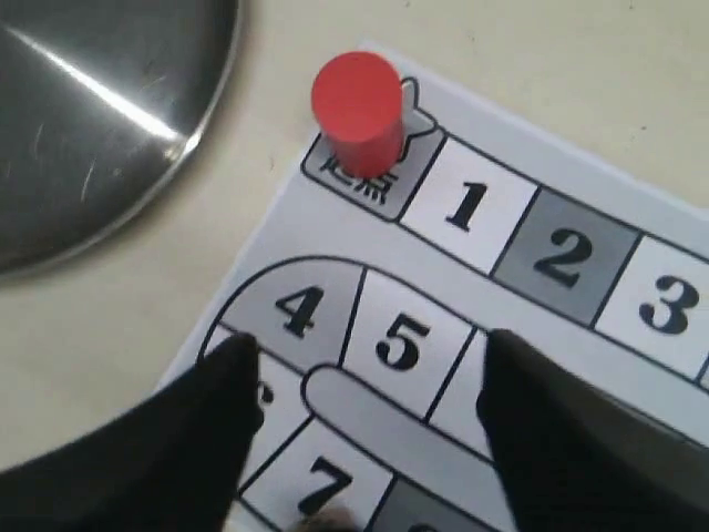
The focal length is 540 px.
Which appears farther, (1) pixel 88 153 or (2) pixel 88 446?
(1) pixel 88 153

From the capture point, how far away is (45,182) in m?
0.263

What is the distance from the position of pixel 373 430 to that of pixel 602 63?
7.49 inches

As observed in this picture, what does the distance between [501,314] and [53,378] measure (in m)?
0.203

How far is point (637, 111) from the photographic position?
0.241 metres

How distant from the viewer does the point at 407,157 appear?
0.249 meters

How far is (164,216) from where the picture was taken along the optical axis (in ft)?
0.843

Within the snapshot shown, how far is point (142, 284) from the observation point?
0.832 ft

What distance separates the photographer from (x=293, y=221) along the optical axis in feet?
0.822

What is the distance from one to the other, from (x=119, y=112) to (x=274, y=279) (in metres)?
0.111

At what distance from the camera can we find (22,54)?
27.4 centimetres

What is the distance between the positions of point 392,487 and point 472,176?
13.8 centimetres

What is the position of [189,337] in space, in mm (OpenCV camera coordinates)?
(-32, 18, 108)

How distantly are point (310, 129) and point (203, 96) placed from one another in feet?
0.169

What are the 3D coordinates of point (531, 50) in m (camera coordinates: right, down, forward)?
(0.081, -0.088, 0.250)

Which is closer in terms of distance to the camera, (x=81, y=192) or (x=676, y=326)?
(x=676, y=326)

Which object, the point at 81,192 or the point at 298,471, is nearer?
the point at 298,471

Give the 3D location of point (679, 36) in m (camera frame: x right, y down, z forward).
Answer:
(0.144, -0.092, 0.244)

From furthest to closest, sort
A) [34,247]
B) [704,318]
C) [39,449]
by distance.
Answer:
[34,247] > [704,318] > [39,449]

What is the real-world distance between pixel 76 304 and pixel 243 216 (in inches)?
3.43

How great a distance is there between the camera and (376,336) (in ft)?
0.788

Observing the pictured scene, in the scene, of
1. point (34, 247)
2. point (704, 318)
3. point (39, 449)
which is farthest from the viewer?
point (34, 247)

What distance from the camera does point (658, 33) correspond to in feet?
0.803
